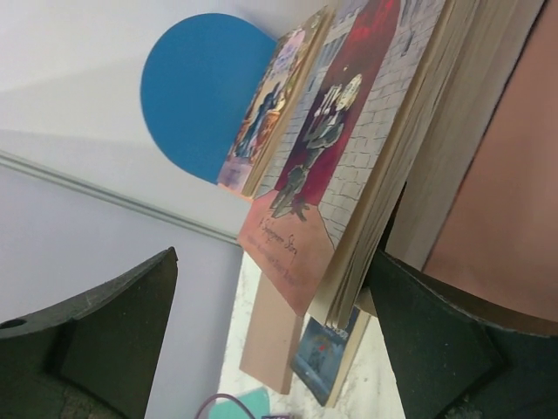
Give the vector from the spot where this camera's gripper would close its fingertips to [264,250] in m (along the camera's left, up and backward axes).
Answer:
(0.006, -0.003, -0.053)

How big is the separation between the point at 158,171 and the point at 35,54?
0.35 m

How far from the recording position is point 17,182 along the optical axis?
880 mm

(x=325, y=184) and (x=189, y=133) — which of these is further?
(x=189, y=133)

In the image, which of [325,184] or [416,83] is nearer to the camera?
[416,83]

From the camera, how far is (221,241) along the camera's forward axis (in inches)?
47.22

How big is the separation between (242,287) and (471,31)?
1.04 metres

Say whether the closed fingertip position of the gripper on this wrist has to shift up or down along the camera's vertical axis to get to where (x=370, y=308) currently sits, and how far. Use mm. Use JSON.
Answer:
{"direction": "down", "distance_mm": 23}

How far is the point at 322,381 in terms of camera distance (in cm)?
68.2

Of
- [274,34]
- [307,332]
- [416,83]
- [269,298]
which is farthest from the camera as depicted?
[269,298]

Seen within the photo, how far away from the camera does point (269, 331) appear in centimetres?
89.3

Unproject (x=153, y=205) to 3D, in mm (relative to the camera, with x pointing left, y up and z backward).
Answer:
(387, 15, -1059)

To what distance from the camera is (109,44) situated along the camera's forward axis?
1.654ft

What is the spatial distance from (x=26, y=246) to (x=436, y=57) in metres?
1.03

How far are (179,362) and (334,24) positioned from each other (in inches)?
40.62

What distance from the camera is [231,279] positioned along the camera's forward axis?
3.919ft

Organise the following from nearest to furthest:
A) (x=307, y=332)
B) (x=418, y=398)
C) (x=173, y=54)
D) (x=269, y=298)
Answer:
(x=418, y=398)
(x=173, y=54)
(x=307, y=332)
(x=269, y=298)

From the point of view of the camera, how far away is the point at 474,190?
0.16 m

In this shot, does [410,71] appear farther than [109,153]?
No

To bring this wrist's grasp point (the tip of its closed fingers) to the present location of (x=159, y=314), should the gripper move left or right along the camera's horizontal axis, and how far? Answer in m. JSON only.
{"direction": "left", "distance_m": 0.042}

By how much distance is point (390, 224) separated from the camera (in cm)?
14.8

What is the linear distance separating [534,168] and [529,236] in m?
0.03

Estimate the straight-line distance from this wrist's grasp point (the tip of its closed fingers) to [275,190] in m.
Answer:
0.09

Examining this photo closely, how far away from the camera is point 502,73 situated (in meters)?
0.16

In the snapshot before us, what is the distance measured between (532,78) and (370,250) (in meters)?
0.11

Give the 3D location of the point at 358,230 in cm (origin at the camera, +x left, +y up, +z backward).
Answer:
(-3.2, -0.8, -13.4)

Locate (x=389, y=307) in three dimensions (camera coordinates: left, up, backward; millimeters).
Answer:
(-42, -36, -126)
